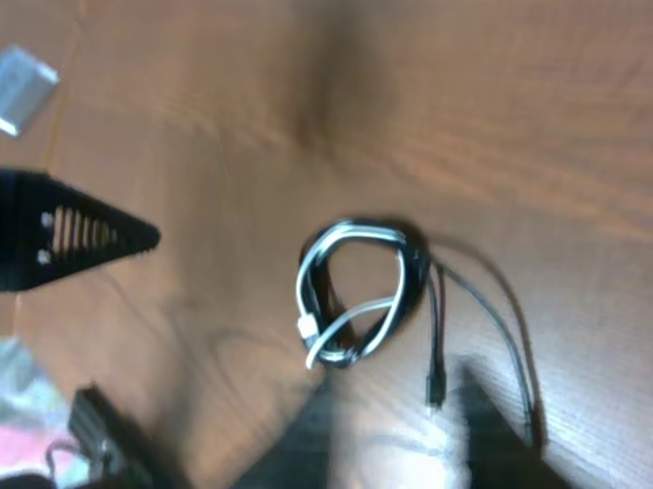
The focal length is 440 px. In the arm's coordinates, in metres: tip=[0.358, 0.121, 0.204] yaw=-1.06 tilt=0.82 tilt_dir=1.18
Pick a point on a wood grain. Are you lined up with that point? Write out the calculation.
Wood grain: at (587, 133)
Going straight down, the gripper lands at: (579, 352)
Gap right in the image ≈ 0.015 m
Gap up in the image ≈ 0.135 m
Image right, in the arm's axes = (cos(yaw), sin(yaw)) = (cos(-1.06), sin(-1.06)) = (0.489, -0.872)
Image up, in the arm's axes = (-sin(yaw), cos(yaw)) = (0.872, 0.489)
Move = gap right × image right + gap up × image up = 0.015 × (0.489, -0.872) + 0.135 × (0.872, 0.489) = (0.125, 0.053) m
Target = tip + move = (0.358, 0.121) + (0.125, 0.053) = (0.483, 0.174) m
Length of the move = √(0.125² + 0.053²) = 0.136 m
Lined up (within 0.02 m)? 0.136 ≥ 0.02, so no
